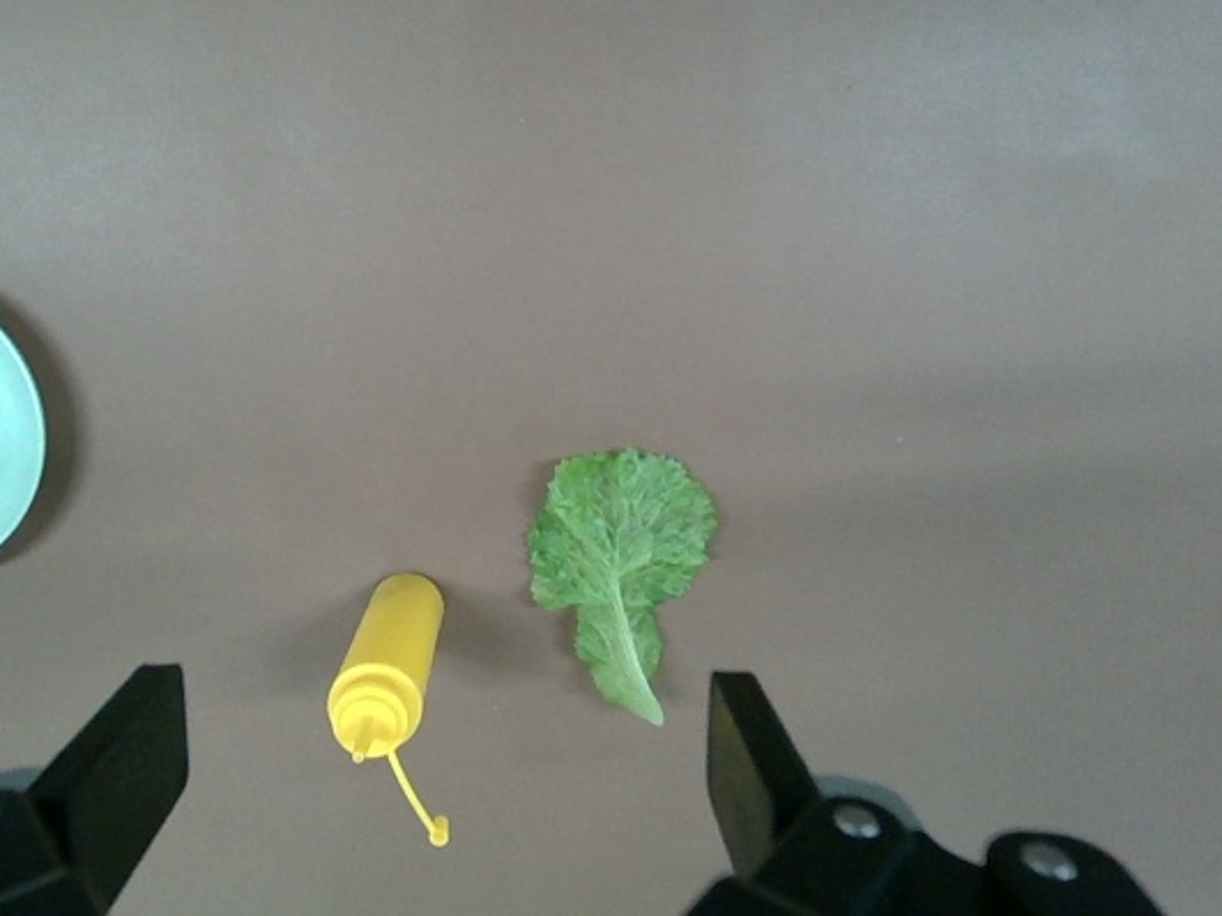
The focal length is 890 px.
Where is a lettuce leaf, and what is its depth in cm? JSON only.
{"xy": [624, 562], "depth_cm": 55.1}
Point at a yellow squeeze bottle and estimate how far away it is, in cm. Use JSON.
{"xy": [383, 668], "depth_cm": 44.4}
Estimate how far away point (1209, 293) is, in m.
0.545
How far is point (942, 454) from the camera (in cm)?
56.1
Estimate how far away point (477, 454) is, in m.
0.565
